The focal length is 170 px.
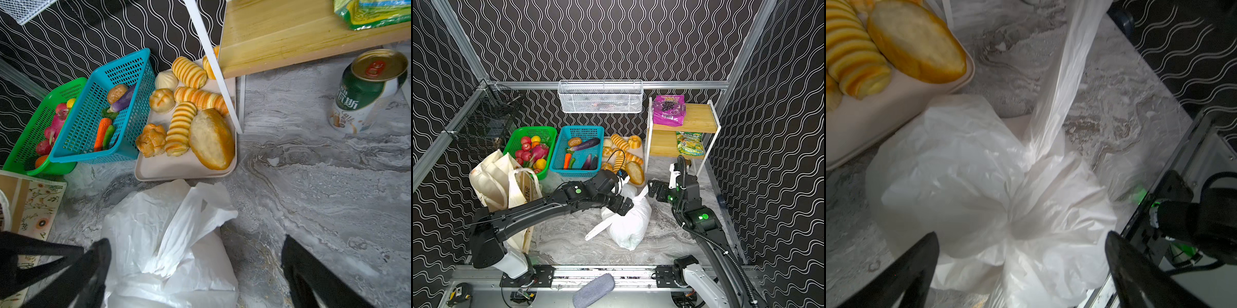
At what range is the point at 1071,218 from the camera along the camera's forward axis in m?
0.140

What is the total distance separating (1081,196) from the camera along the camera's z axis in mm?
151

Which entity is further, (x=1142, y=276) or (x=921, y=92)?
(x=921, y=92)

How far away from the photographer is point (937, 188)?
0.121 m

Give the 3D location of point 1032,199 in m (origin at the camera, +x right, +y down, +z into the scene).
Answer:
(0.000, 0.033, 0.140)

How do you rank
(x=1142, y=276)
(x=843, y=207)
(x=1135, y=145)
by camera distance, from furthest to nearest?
(x=1135, y=145) → (x=843, y=207) → (x=1142, y=276)

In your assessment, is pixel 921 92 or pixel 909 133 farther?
pixel 921 92

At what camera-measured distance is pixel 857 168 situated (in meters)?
0.226

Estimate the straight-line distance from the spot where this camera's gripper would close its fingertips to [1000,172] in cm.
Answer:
5.2

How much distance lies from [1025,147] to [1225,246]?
29.5cm

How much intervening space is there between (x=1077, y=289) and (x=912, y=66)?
0.316 m

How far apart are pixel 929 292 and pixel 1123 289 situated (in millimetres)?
257

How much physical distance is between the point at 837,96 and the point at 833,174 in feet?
0.319

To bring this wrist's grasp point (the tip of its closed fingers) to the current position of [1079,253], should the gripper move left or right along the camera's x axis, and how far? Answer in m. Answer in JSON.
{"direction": "right", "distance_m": 0.042}

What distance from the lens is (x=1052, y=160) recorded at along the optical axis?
151 millimetres

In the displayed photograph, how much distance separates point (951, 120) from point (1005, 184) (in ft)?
0.204

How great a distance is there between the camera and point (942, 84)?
0.897 feet

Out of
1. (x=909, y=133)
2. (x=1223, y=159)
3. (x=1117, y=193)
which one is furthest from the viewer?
(x=1223, y=159)

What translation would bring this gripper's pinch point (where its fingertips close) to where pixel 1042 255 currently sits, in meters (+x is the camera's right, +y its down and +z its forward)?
(0.013, 0.024, 0.036)

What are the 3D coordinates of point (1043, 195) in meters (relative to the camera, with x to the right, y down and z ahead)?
(0.009, 0.031, 0.141)

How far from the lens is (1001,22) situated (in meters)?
0.330

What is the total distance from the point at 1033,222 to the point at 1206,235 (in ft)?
0.892

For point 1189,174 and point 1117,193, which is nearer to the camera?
point 1117,193

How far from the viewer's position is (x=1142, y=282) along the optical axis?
0.240ft

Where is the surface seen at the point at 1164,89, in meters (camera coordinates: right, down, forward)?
(0.329, -0.150, 0.438)

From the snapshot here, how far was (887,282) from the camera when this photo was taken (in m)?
0.063

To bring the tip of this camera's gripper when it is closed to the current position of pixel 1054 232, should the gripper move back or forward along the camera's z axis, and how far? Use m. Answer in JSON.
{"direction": "forward", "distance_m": 0.039}
